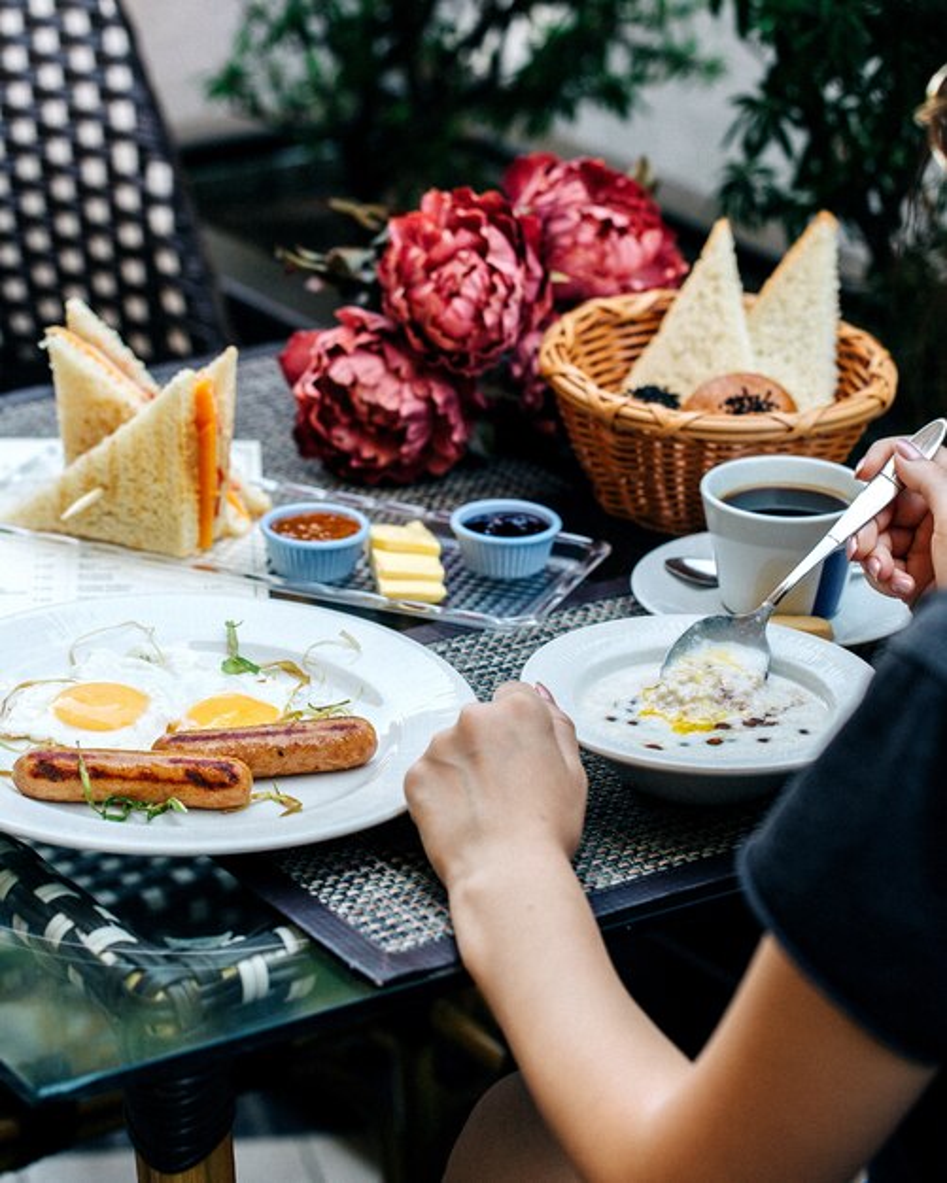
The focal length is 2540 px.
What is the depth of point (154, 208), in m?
2.145
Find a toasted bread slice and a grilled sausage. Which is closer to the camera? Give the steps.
Toasted bread slice: pixel (802, 316), depth ≈ 164.7 cm
Grilled sausage: pixel (133, 777), depth ≈ 122.3 cm
Depths: 122.3 < 164.7
Closer to the camera: grilled sausage
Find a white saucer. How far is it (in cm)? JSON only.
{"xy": [704, 601], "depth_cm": 147.0}
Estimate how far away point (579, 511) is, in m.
1.634
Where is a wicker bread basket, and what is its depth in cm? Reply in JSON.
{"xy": [683, 441], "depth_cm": 150.9}
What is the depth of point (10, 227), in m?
2.138
